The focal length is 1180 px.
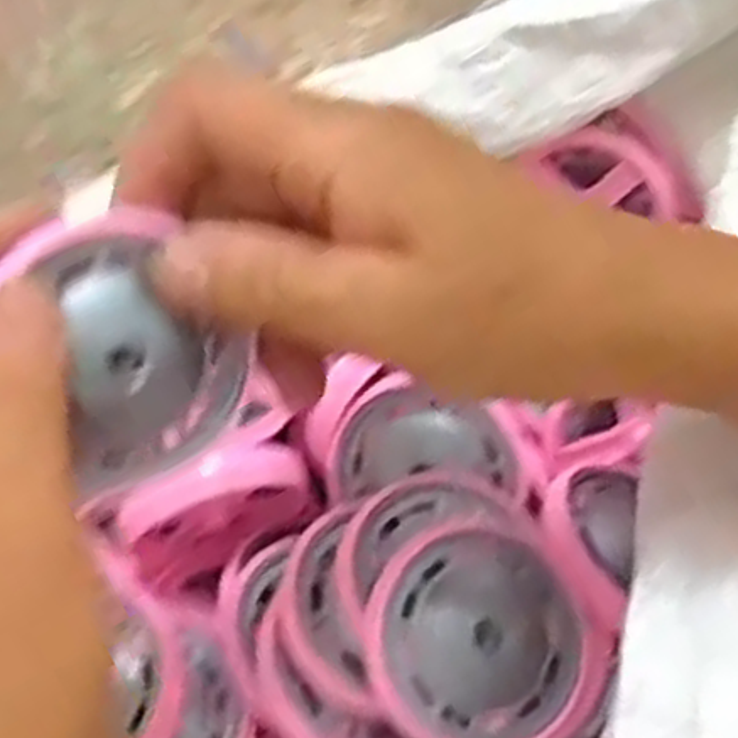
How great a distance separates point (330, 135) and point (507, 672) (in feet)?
0.526

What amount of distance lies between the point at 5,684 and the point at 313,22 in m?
0.308

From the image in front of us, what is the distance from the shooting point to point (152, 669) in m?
0.359

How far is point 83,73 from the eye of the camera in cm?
45.3

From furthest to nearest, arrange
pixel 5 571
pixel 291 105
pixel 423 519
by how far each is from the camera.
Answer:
1. pixel 423 519
2. pixel 291 105
3. pixel 5 571

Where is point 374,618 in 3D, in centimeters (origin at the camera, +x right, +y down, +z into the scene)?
(0.1, 6.8, 32.9)

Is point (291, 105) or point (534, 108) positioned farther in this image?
point (534, 108)

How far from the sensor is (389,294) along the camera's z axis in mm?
247

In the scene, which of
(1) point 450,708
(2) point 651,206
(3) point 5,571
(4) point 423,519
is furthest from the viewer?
(2) point 651,206

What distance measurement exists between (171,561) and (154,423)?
0.480 ft

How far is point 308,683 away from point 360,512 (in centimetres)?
5.1

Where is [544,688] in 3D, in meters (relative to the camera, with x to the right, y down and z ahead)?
(0.050, 0.090, 0.340)

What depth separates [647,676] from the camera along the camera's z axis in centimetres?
27.7

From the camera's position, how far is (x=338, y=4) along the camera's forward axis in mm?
458

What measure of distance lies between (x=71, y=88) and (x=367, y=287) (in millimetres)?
248

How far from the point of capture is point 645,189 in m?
0.417

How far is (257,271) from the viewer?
25.8 cm

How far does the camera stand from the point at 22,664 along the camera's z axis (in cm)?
21.9

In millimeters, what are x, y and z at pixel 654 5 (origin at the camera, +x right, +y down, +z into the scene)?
(92, -118, 376)

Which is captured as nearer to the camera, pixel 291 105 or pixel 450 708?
pixel 291 105

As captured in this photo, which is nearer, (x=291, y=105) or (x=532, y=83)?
(x=291, y=105)

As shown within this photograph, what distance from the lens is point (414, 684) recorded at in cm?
32.4
